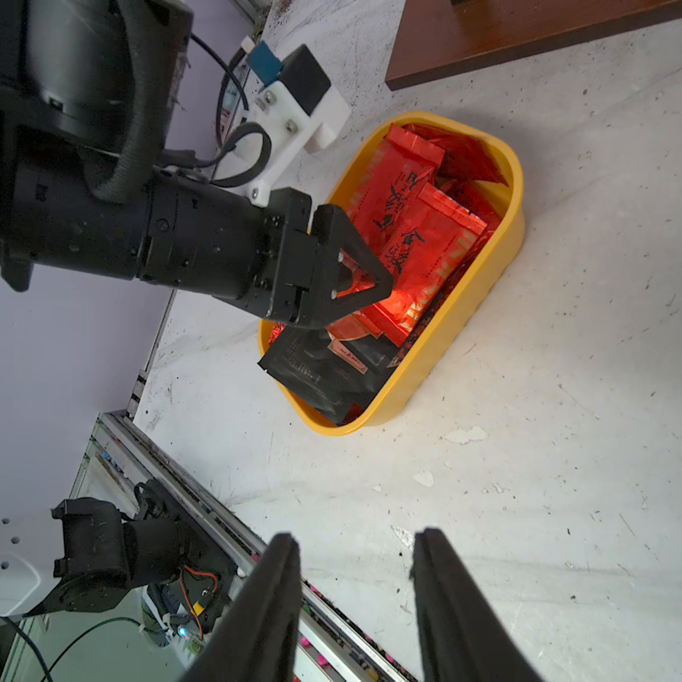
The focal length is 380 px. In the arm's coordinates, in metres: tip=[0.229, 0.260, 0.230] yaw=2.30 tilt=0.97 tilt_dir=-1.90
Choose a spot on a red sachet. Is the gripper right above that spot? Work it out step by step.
Red sachet: at (407, 159)
Spot straight below the gripper: (538, 507)
Offset right in the picture ≈ -0.047 m
Offset up in the picture ≈ 0.237 m
Picture right, in the arm's axes = (cos(yaw), sin(yaw)) = (cos(2.30), sin(2.30)) = (-0.666, 0.746)
Picture up, in the arm's axes = (-sin(yaw), cos(yaw)) = (-0.746, -0.666)
Move = offset right × picture right + offset up × picture up = -0.047 × (-0.666, 0.746) + 0.237 × (-0.746, -0.666) = (-0.145, -0.193) m
Target = tip + move = (0.229, 0.260) + (-0.145, -0.193) = (0.084, 0.067) m
Distance to move = √((-0.145)² + (-0.193)²) = 0.241 m
Lined up (within 0.02 m)? 0.241 ≥ 0.02, so no
